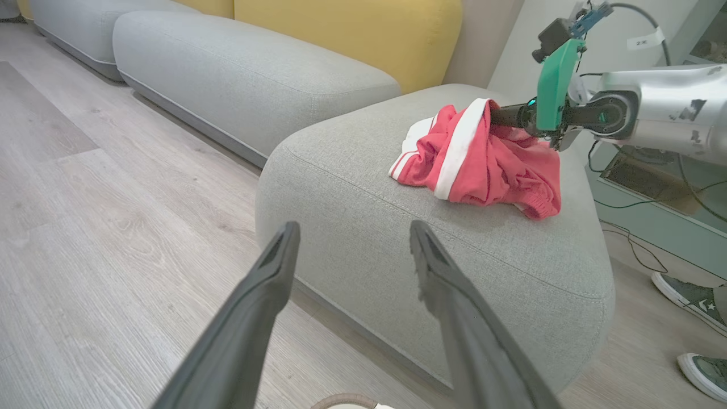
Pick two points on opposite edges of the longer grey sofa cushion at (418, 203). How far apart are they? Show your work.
Physical size ≈ 51.7 cm
Edge pixels: (317, 123), (599, 346)
Size in the image = √((599 - 317)² + (346 - 123)²) = 360 px
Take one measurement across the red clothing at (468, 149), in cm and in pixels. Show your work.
Physical size ≈ 21.6 cm
Edge pixels: (406, 136), (558, 169)
Size in the image = √((558 - 406)² + (169 - 136)²) = 156 px
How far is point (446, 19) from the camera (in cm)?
102.5
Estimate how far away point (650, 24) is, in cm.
102.4
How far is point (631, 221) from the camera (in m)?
1.151
